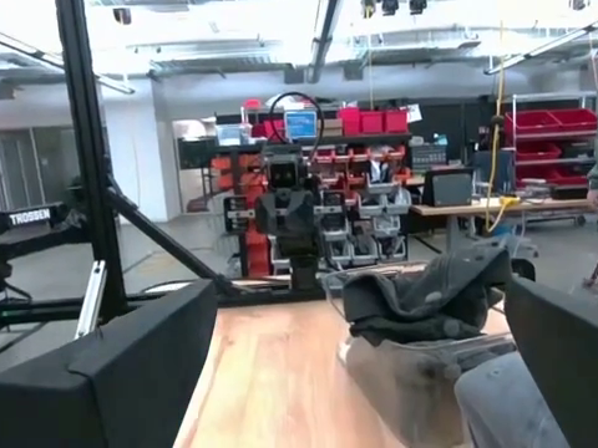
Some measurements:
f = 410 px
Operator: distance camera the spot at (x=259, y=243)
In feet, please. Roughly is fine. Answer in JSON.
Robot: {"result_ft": 10}
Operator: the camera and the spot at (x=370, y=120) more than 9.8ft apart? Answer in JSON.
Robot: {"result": false}
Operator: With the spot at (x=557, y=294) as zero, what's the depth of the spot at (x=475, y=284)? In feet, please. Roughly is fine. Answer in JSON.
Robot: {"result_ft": 1}
